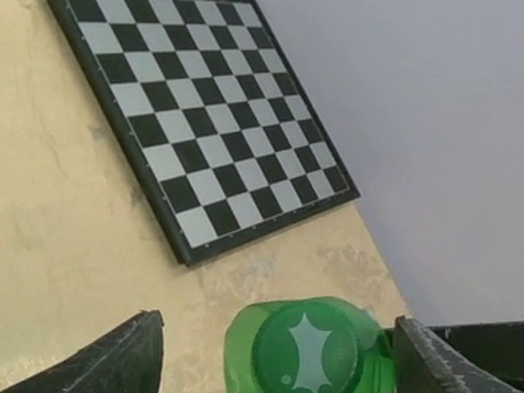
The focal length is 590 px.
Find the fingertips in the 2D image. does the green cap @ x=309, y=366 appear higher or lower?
lower
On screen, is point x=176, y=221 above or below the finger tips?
above
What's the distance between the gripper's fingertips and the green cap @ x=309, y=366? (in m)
0.013 m
